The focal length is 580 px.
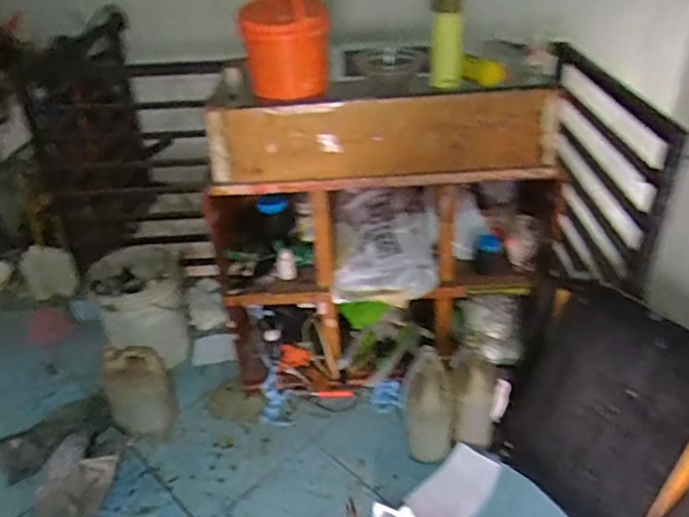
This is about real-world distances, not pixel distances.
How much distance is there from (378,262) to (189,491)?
82.6cm

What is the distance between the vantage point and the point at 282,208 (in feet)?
5.797

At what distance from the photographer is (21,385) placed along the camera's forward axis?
79.35 inches

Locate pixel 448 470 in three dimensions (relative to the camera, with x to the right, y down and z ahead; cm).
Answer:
(28.5, 57.9, 158.4)

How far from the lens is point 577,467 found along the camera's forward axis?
146.6 cm

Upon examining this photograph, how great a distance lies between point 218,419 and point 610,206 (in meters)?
1.307

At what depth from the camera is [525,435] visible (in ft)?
5.254

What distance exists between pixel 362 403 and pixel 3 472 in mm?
1065

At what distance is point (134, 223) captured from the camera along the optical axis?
2322 mm

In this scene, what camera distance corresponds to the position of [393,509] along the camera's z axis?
1.473m

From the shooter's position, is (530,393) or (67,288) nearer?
(530,393)

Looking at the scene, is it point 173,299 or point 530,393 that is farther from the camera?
point 173,299

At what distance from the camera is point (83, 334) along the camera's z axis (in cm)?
210.8

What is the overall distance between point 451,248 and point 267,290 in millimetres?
556

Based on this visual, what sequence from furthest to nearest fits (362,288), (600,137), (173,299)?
(173,299)
(362,288)
(600,137)

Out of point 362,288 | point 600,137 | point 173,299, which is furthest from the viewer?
point 173,299

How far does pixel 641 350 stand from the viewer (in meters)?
1.292

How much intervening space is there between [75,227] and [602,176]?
73.81 inches

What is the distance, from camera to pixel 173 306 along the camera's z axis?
1940 millimetres

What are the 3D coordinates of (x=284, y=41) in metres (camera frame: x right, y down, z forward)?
(-0.141, -0.504, 1.351)

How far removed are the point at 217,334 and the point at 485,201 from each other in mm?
1097

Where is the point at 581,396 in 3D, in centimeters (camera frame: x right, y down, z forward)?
(57.7, 33.6, 141.3)

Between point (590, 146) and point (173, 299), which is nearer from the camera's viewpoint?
point (590, 146)
